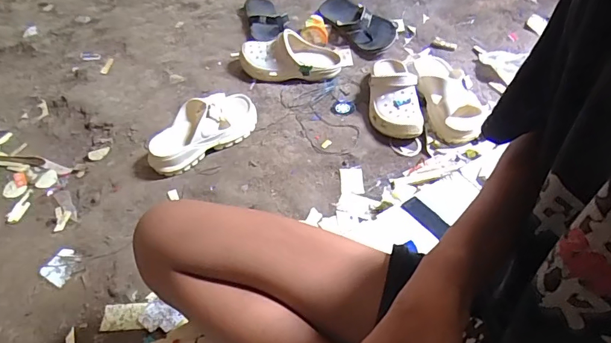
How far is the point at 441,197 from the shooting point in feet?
2.450

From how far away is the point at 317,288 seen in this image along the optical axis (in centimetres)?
48.2

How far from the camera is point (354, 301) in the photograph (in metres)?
0.477

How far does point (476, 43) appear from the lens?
110.3cm

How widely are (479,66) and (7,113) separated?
1143mm

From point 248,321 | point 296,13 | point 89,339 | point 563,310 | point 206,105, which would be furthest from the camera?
point 296,13

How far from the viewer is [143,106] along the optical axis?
1.009m

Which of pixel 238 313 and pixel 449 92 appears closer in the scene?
pixel 238 313

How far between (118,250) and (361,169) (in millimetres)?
471

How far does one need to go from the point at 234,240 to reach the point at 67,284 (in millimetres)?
415

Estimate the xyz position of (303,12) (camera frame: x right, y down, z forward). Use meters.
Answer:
(-0.004, -0.445, 1.235)

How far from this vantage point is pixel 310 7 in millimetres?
1237

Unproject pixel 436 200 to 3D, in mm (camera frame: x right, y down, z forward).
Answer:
(221, 48, 746)

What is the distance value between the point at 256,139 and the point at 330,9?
0.482 meters

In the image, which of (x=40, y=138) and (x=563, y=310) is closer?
(x=563, y=310)

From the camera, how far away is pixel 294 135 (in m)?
0.939

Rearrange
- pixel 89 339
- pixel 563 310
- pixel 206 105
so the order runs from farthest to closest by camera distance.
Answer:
pixel 206 105 > pixel 89 339 > pixel 563 310

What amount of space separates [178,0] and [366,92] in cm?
64.4

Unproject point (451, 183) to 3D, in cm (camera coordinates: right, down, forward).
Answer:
(24.8, 2.1, 75.1)

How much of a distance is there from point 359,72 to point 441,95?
245 mm

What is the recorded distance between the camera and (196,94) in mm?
1048

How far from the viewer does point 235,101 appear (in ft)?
3.078

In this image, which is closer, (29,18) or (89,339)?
(89,339)
